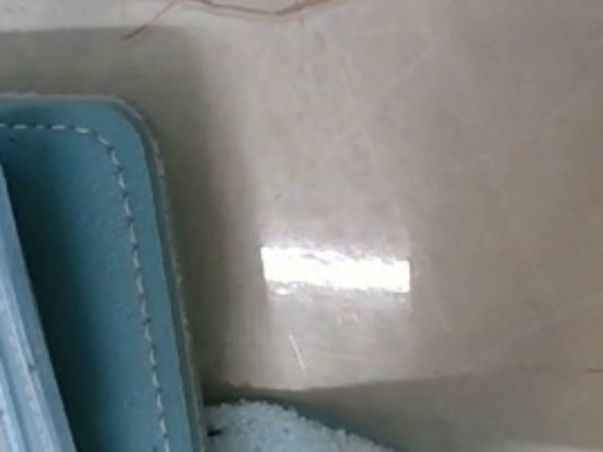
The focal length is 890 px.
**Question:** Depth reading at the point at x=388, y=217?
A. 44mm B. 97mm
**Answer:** B. 97mm

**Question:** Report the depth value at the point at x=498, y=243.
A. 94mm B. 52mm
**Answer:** A. 94mm

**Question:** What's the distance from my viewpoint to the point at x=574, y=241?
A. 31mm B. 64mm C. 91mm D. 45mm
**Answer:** C. 91mm

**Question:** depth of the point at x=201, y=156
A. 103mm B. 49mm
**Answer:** A. 103mm

